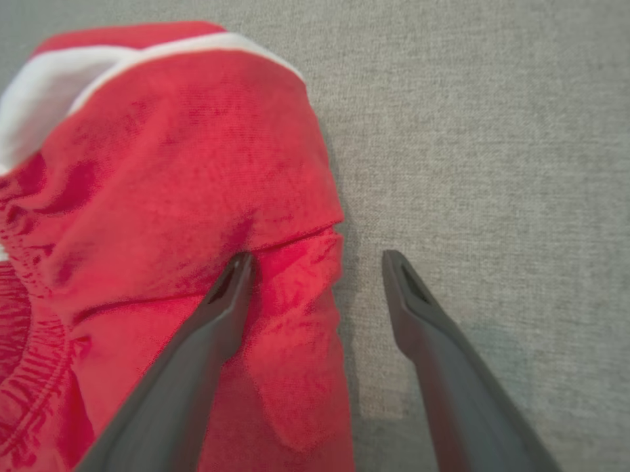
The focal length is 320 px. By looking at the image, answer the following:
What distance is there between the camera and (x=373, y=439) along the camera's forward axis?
108mm

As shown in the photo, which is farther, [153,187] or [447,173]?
[447,173]

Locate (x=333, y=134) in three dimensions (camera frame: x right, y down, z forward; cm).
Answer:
(0.8, -4.4, 13.8)

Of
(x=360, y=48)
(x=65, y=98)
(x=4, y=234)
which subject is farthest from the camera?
(x=360, y=48)

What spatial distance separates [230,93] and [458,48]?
105mm

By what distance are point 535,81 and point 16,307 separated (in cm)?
22.3

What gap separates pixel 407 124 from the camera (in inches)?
5.15

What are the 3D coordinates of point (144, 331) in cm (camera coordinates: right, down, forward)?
(-5.2, 2.9, 9.6)

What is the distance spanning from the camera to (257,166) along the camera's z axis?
91 millimetres

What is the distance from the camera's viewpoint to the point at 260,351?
0.296ft

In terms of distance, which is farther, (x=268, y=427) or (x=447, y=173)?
(x=447, y=173)

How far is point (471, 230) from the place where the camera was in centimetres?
11.5

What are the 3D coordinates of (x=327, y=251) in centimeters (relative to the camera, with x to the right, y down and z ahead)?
(0.4, 0.5, 9.8)

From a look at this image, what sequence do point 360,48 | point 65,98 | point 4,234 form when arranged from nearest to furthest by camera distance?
point 65,98
point 4,234
point 360,48

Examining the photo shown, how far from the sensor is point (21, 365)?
11.6 cm

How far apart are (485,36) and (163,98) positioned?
0.430ft

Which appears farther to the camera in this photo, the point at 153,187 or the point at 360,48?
the point at 360,48

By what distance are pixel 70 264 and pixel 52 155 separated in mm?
34

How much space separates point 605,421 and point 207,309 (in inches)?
4.69

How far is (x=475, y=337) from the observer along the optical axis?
4.21 inches

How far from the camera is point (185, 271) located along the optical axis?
0.097 m

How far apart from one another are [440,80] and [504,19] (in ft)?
0.127

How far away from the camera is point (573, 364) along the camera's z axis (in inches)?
3.89
